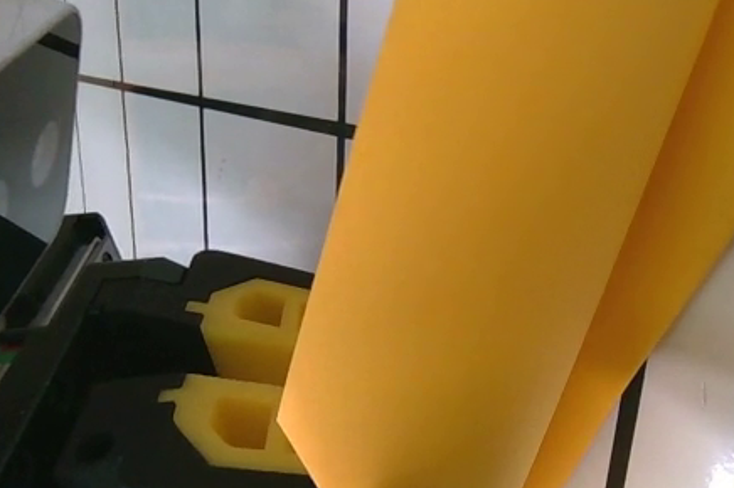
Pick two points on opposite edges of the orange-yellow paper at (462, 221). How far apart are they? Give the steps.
True size ≈ 3.9 cm
Endpoints: (347, 177), (606, 278)
Size in the image = sqrt((606 - 347)^2 + (278 - 177)^2) = 278 px
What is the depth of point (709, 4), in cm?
8.0
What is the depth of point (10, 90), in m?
0.09
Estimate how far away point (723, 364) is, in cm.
10.5
